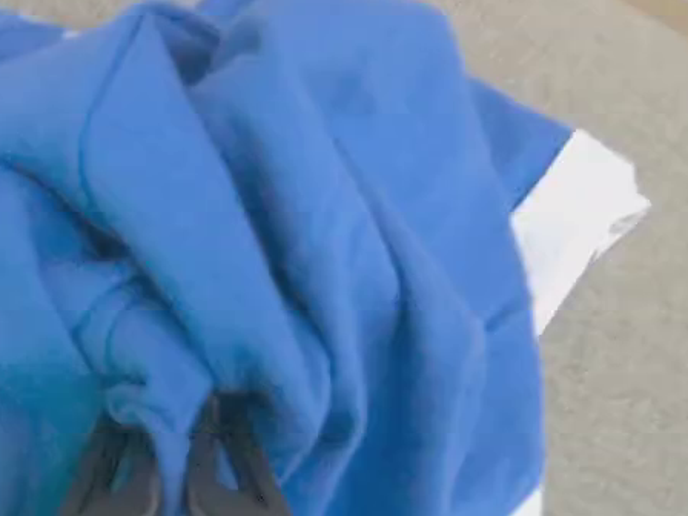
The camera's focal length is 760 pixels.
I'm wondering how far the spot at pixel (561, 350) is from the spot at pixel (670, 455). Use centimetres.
About 4.1 centimetres, straight-line.
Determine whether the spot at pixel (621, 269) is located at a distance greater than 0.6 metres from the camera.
nope
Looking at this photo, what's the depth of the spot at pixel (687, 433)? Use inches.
Estimated at 9.3 inches.
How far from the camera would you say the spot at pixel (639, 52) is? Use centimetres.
I'd say 31.5 centimetres.
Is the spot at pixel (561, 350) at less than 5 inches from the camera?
nope
